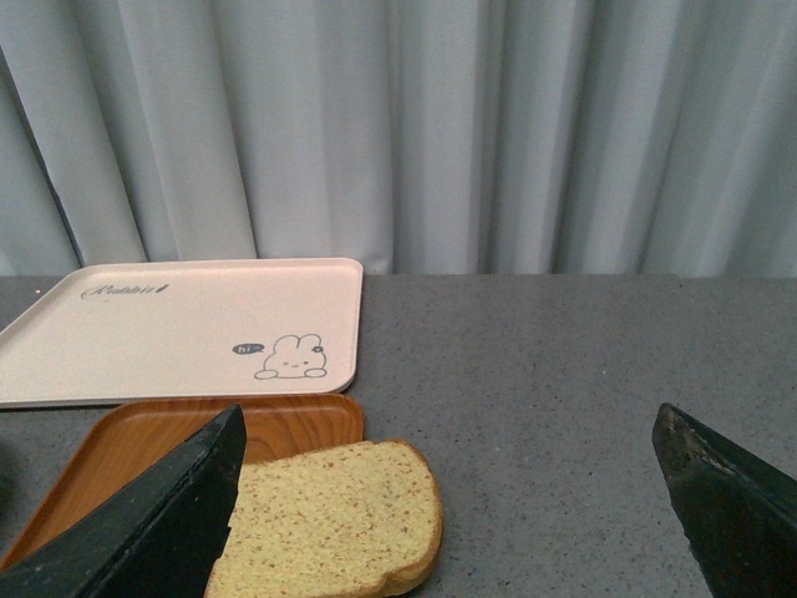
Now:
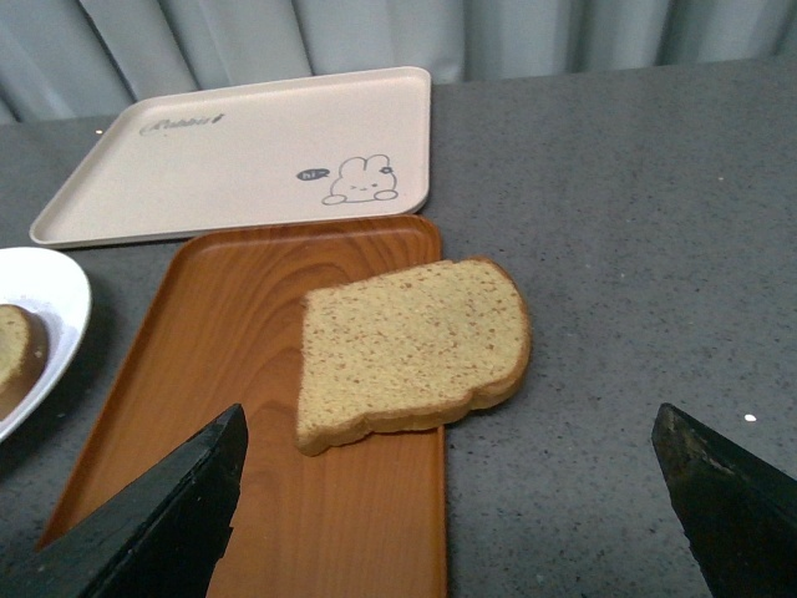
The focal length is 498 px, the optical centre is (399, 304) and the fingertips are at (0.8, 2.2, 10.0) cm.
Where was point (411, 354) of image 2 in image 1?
[329, 536]
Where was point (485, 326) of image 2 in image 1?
[400, 508]
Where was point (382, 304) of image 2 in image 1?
[304, 483]
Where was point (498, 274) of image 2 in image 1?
[414, 456]
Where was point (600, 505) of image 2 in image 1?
out of view
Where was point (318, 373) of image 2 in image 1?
[233, 556]
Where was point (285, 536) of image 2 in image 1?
out of view
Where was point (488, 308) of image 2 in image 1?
[404, 490]
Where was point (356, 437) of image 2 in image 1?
out of view
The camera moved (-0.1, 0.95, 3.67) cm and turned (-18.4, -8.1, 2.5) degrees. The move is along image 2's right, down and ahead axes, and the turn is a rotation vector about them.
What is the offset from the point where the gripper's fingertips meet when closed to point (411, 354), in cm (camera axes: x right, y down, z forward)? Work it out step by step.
Same point in image 1: (329, 536)
Lens distortion: small
With the camera's turn undone = (329, 536) rotated by (18.4, 8.1, -2.5) degrees = (409, 361)
Shift in y = 361 - 354 = 7 px, too small to triangulate
Depth by eye ≈ 28.4 cm
Right of the camera = (x - centre x) · depth / focal length = (411 - 399) · 28.4 / 498 = 0.7 cm
Down from the camera = (y - centre y) · depth / focal length = (354 - 304) · 28.4 / 498 = 2.9 cm
From the fingertips = (right, down, depth) - fingertips = (0.7, 2.9, 28.4) - (0.8, 2.2, 10.0) = (-0.1, 0.7, 18.4) cm
Between the fingers? no
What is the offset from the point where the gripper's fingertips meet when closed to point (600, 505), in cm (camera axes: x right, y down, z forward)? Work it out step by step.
Same point in image 1: out of view, so can't triangulate
Depth by eye ≈ 24.8 cm
Right of the camera = (x - centre x) · depth / focal length = (600 - 399) · 24.8 / 498 = 10.0 cm
Down from the camera = (y - centre y) · depth / focal length = (505 - 304) · 24.8 / 498 = 10.0 cm
From the fingertips = (right, down, depth) - fingertips = (10.0, 10.0, 24.8) - (0.8, 2.2, 10.0) = (9.2, 7.8, 14.8) cm
Between the fingers? no
